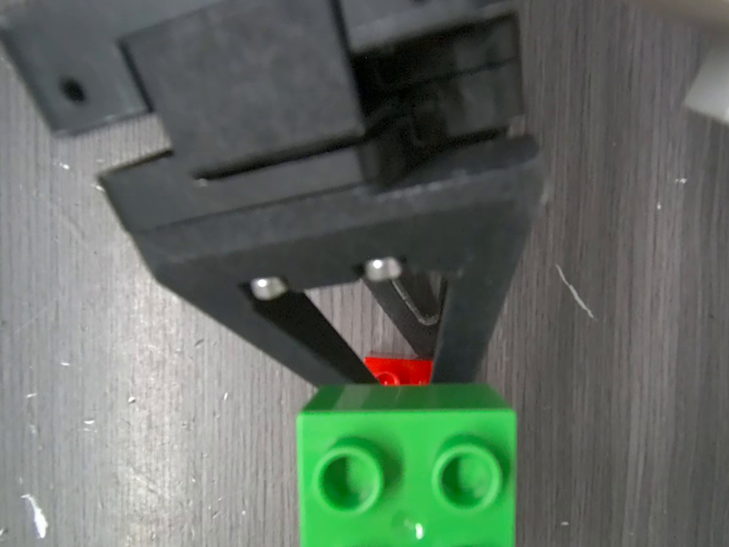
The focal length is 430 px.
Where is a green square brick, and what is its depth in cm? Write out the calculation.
Pixel: (405, 455)
Edges: (299, 510), (514, 506)
Size in pixels = √((514 - 299)² + (510 - 506)²) = 215 px
Physical size ≈ 3.3 cm
Depth = focal length · physical size / size in pixels = 430 · 3.3 / 215 = 6.6 cm
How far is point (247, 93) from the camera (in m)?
0.06
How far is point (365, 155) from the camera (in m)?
0.06
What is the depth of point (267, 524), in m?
0.16
